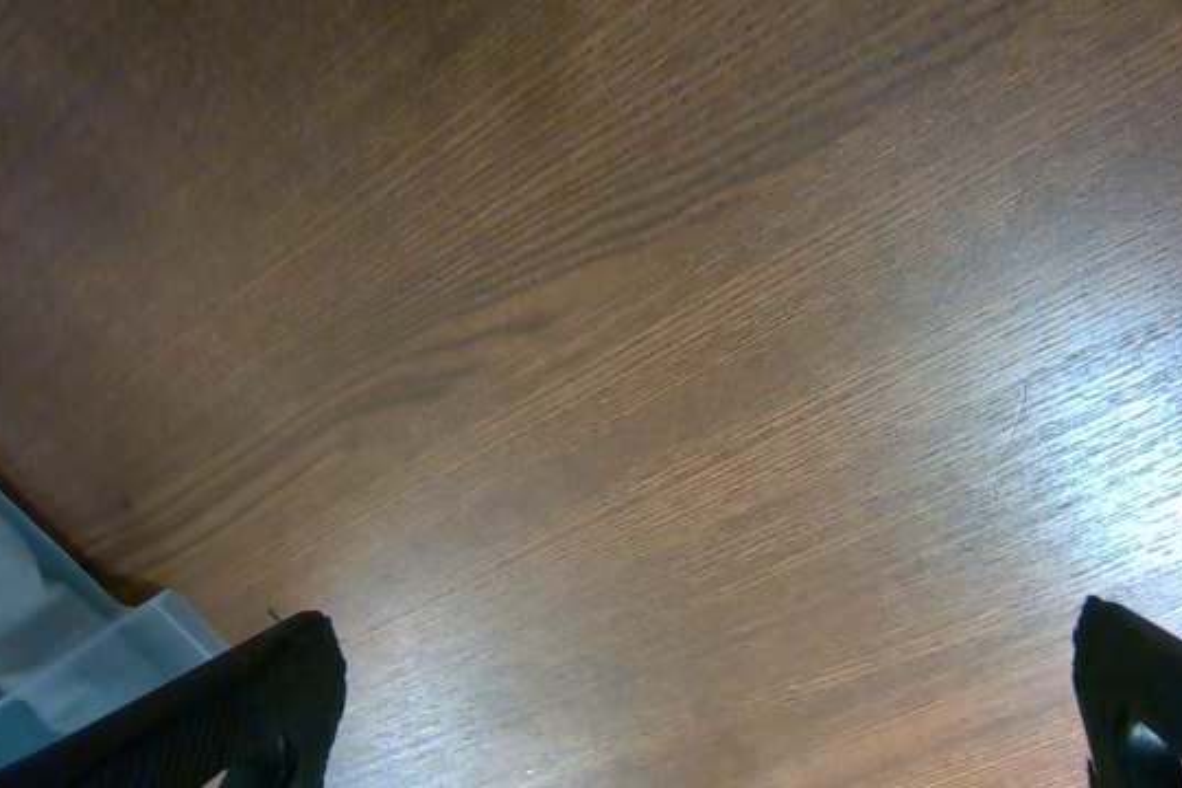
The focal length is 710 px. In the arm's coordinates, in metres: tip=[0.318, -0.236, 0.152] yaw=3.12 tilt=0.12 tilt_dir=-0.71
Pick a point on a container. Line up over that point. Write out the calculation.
Container: pixel (75, 655)
Where the gripper would land: (724, 333)
Gap right in the picture ≈ -0.281 m
Gap up in the picture ≈ -0.150 m
Picture right, in the arm's axes = (cos(yaw), sin(yaw)) = (cos(3.12), sin(3.12)) = (-1.000, 0.022)
Picture up, in the arm's axes = (-sin(yaw), cos(yaw)) = (-0.022, -1.000)
Move = gap right · picture right + gap up · picture up = -0.281 · (-1.000, 0.022) + (-0.150) · (-0.022, -1.000) = (0.284, 0.144) m
Goal = tip + move = (0.318, -0.236) + (0.284, 0.144) = (0.602, -0.092) m
Distance to move = √(0.284² + 0.144²) = 0.318 m
Lined up to begin with (within 0.02 m)? 0.318 ≥ 0.02, so no
